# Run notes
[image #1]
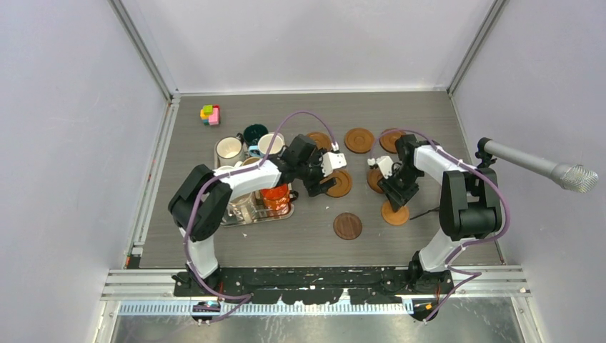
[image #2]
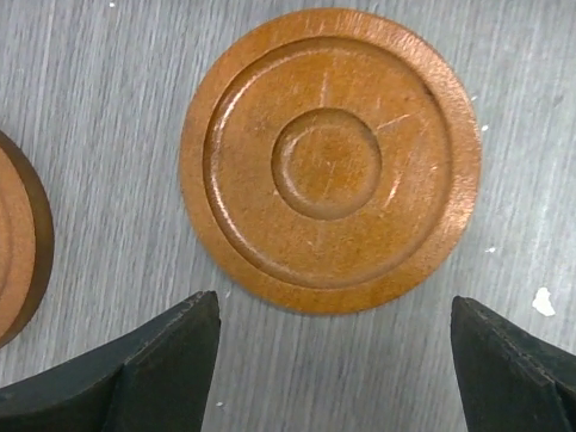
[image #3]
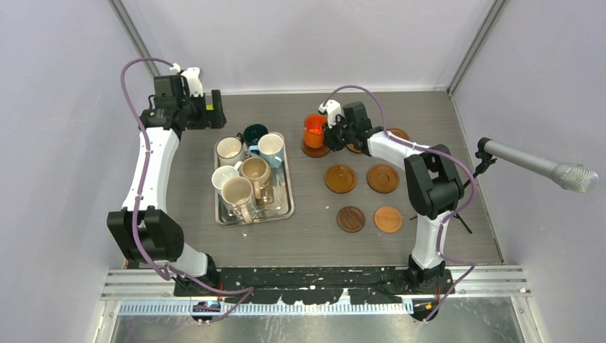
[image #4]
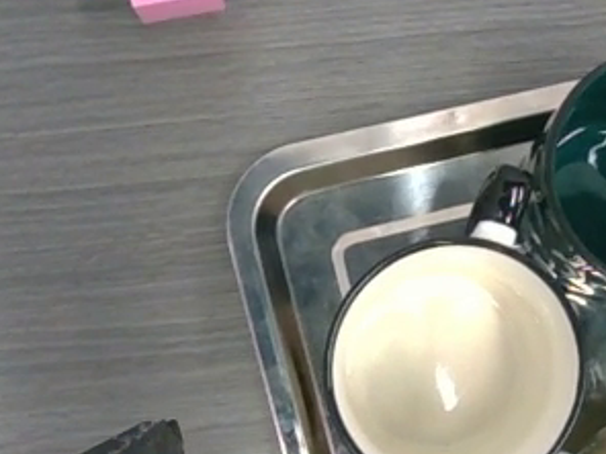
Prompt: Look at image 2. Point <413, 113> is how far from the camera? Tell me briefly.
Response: Looks like 18.2 cm.

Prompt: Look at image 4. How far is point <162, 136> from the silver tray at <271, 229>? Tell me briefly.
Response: Roughly 6.2 cm in a straight line.

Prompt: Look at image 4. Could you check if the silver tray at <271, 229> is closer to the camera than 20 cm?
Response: no

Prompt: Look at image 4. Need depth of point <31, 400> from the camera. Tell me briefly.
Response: It's roughly 39.2 cm from the lens.

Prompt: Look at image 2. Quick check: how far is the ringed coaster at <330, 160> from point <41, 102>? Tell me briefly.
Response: Just about 12.2 cm.

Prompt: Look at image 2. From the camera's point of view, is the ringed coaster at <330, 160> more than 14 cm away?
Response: yes

